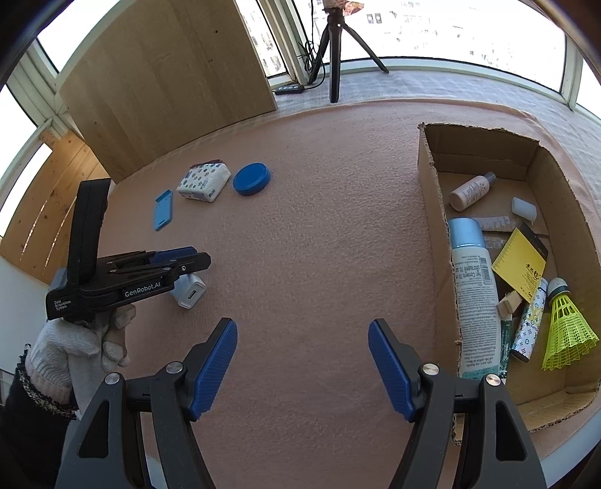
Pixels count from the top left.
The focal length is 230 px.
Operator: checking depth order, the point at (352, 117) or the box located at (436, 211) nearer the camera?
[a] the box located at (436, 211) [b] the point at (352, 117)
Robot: [a]
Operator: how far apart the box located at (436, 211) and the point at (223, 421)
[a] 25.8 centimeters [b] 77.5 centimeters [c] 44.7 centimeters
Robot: [a]
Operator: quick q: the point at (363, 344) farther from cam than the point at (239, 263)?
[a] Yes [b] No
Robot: [b]
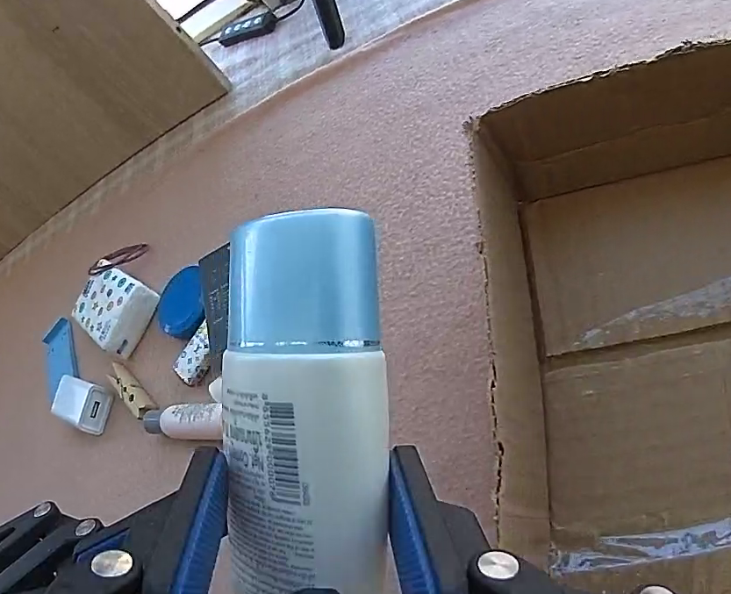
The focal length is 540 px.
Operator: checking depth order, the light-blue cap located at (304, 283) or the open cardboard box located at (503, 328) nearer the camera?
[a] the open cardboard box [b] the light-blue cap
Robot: [b]
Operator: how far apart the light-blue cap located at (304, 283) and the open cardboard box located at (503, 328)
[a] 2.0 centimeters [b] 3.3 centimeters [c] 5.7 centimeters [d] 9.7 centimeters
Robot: [d]
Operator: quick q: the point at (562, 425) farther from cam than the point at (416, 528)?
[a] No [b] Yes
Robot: [b]
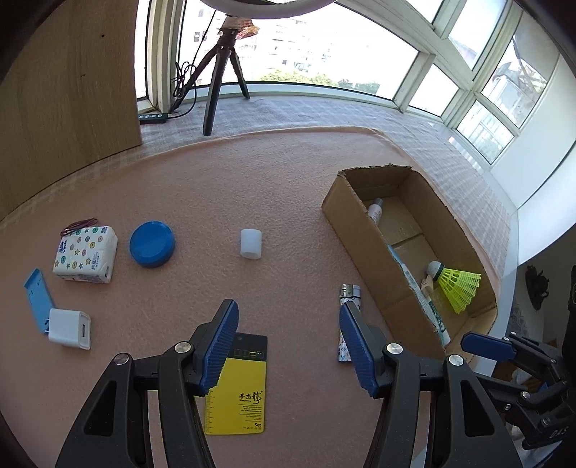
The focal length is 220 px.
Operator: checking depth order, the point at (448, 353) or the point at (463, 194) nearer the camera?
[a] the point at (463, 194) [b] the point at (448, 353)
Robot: [b]
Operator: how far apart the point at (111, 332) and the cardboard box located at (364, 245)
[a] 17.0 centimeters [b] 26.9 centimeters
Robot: [b]
